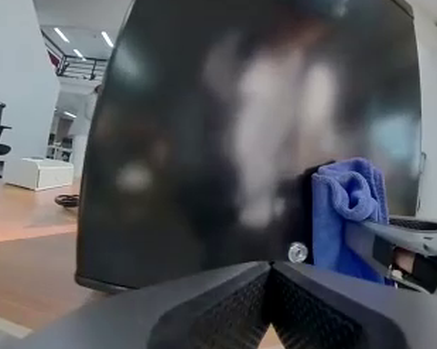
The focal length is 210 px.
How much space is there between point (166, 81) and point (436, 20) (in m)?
3.177

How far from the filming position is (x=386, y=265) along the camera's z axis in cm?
11.7

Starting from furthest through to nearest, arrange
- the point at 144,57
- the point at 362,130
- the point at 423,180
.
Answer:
the point at 423,180 → the point at 362,130 → the point at 144,57

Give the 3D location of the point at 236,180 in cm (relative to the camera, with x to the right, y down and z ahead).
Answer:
(1.6, 0.5, 19.5)

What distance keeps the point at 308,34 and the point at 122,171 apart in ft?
0.770

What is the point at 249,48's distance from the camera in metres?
0.189

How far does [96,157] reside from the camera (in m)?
0.182

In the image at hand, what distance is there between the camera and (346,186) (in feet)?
0.563

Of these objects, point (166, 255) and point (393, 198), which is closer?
point (166, 255)

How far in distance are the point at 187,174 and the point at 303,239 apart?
0.434 ft

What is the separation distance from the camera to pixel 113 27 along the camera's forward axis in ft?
16.419

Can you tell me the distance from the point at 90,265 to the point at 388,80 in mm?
398

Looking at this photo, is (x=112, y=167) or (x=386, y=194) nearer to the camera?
(x=112, y=167)

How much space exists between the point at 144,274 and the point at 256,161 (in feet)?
0.480

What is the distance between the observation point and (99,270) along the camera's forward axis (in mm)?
186

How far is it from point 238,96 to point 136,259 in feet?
0.571

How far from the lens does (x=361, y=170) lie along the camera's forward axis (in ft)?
0.578

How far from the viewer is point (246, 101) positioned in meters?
0.192

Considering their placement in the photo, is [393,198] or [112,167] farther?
[393,198]

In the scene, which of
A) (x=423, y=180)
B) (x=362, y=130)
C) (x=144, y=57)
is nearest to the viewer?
(x=144, y=57)

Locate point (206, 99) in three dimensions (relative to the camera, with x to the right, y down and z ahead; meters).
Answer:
(-0.013, -0.067, 0.189)

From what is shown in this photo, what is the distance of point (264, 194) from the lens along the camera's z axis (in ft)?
0.651

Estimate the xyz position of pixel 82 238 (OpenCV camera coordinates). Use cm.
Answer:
(-12.2, 5.7, 18.3)
